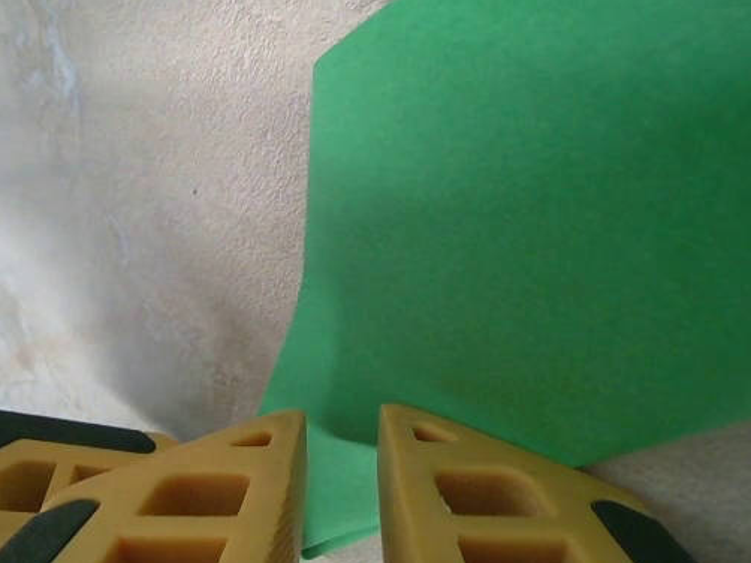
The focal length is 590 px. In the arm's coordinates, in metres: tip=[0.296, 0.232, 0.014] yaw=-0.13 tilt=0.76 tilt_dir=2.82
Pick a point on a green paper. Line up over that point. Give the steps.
Green paper: pixel (566, 217)
Where the gripper would land: (360, 423)
Gap right in the picture ≈ 0.030 m
Gap up in the picture ≈ 0.043 m
Picture right, in the arm's axes = (cos(yaw), sin(yaw)) = (cos(-0.13), sin(-0.13)) = (0.992, -0.130)
Picture up, in the arm's axes = (-sin(yaw), cos(yaw)) = (0.130, 0.992)
Move = gap right * picture right + gap up * picture up = 0.030 * (0.992, -0.130) + 0.043 * (0.130, 0.992) = (0.035, 0.039) m
Target = tip + move = (0.296, 0.232) + (0.035, 0.039) = (0.331, 0.271) m
Distance to move = sqrt(0.035^2 + 0.039^2) = 0.052 m
Lined up already (within 0.02 m)? 0.052 >= 0.02, so no
